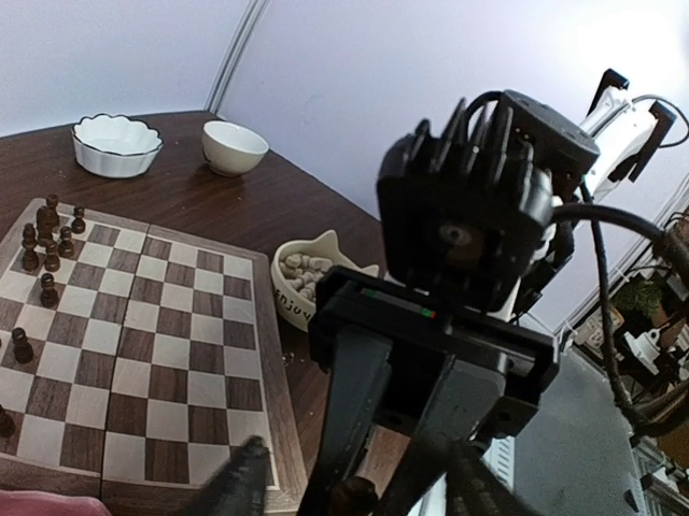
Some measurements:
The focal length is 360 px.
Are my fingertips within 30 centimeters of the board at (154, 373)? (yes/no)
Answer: yes
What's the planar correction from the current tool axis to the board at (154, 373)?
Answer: left: 15.1 centimeters, down: 8.1 centimeters
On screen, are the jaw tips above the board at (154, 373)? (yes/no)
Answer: no
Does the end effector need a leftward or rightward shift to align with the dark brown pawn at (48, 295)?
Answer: left
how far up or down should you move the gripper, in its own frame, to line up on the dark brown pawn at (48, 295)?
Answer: down: 2.0 centimeters
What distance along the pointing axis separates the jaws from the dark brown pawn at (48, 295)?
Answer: roughly 12.1 centimeters
